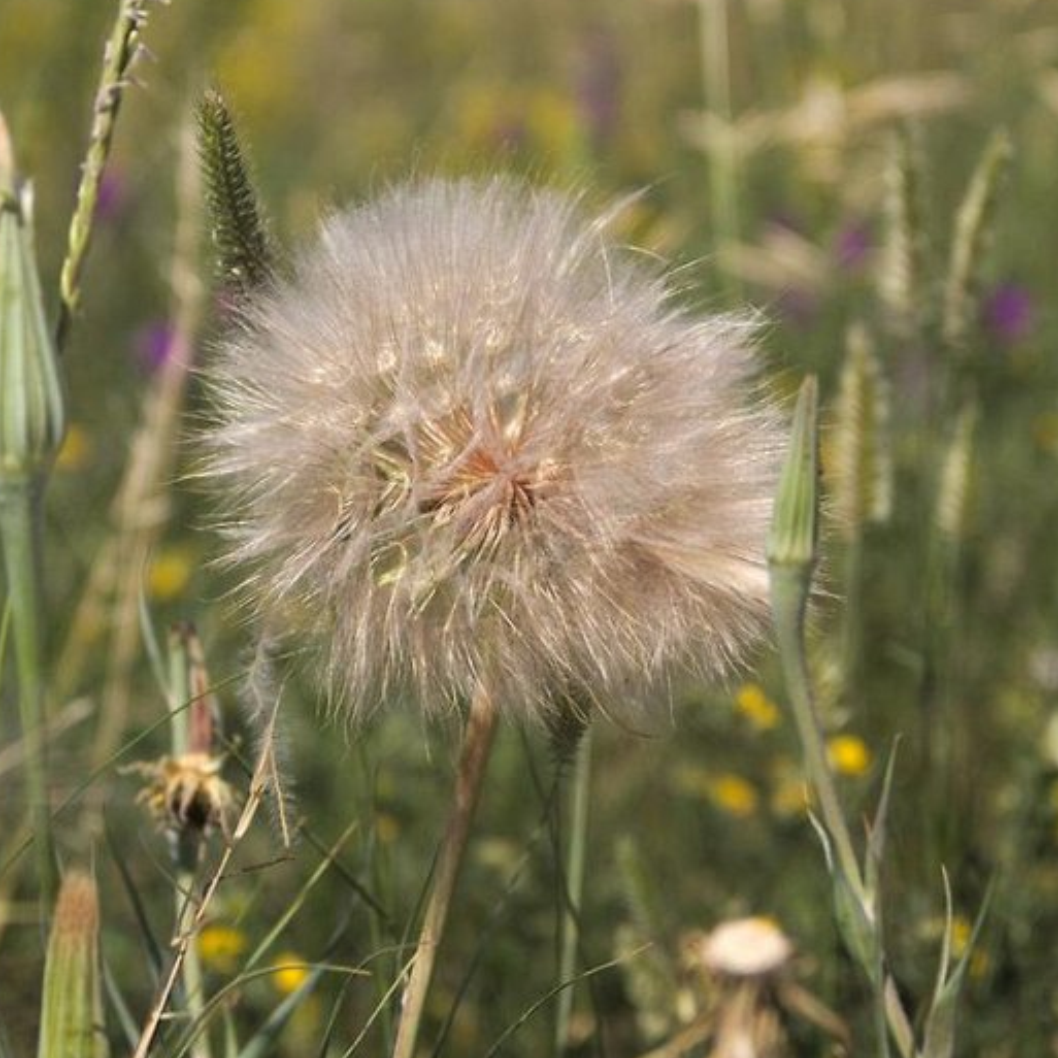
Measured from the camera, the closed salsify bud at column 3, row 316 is 15.8 in away.
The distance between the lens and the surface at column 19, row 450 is 15.9 in.
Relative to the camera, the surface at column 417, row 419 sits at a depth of 17.5 in.
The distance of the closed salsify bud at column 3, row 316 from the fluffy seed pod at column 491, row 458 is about 3.4 in.
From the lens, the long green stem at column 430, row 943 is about 17.2 in away.
